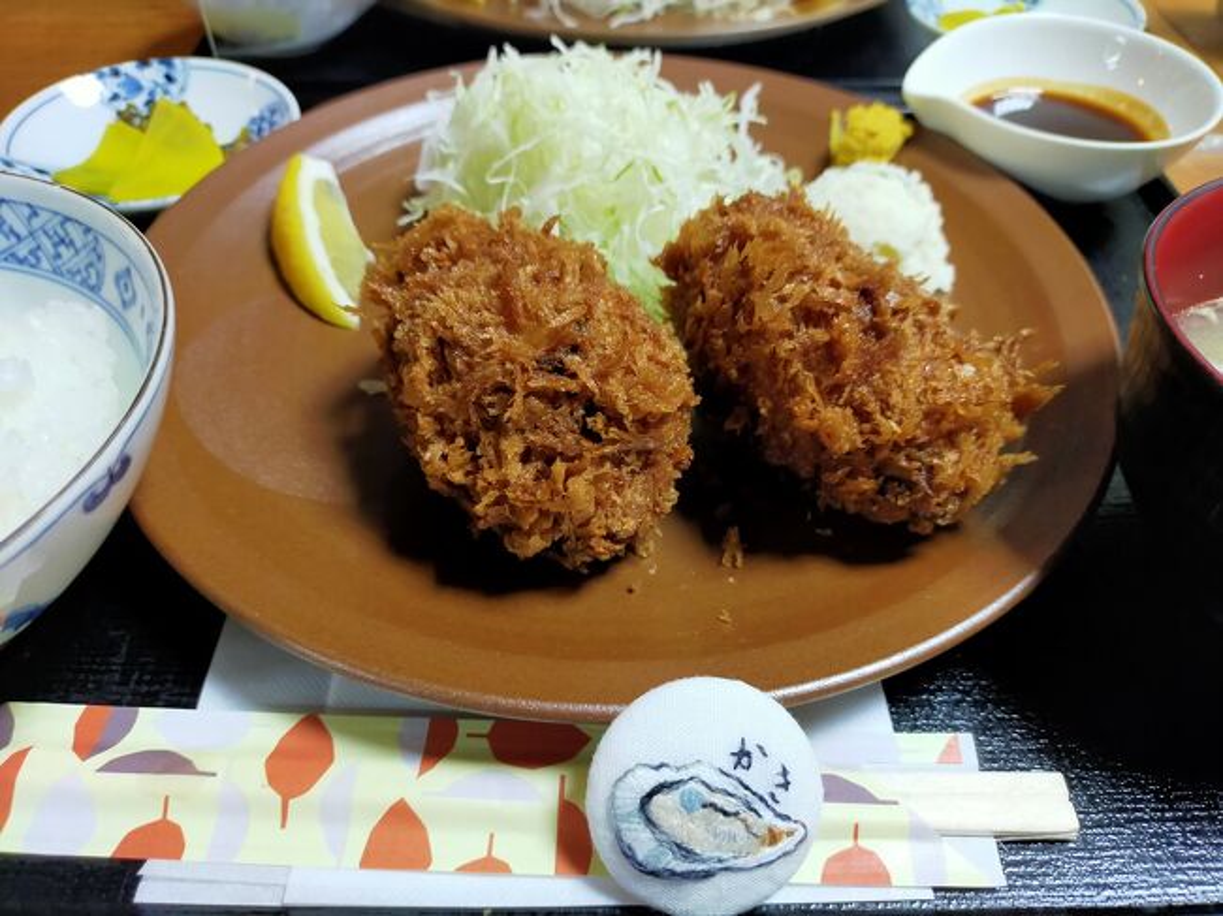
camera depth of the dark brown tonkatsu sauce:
19.1in.
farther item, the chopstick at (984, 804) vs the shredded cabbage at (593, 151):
The shredded cabbage.
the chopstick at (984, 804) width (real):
0.5in.
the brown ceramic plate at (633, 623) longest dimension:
8.9in.
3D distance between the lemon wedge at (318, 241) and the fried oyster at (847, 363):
6.4in.
